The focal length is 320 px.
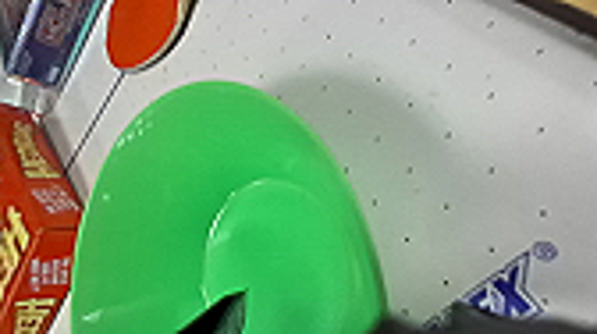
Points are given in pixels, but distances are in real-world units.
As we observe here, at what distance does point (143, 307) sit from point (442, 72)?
0.225m

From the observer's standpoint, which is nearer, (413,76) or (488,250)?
(488,250)

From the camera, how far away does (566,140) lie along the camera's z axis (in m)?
0.127

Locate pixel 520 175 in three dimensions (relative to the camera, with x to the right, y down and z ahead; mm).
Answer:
(93, 4, 134)

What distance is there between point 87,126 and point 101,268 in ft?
0.841

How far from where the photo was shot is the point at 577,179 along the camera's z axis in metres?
0.123

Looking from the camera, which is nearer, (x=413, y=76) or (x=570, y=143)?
(x=570, y=143)

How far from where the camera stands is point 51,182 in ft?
1.192

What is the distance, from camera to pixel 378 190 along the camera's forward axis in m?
0.168

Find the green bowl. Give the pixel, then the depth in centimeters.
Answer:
[232,222], 22.1 centimeters

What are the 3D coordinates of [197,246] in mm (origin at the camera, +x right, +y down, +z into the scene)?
(-72, 57, 229)

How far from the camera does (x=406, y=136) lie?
163mm

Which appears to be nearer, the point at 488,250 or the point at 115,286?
the point at 488,250

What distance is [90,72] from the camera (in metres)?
0.407

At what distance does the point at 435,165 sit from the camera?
15.4 cm

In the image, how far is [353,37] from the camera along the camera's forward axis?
0.190 meters

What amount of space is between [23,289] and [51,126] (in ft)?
0.771
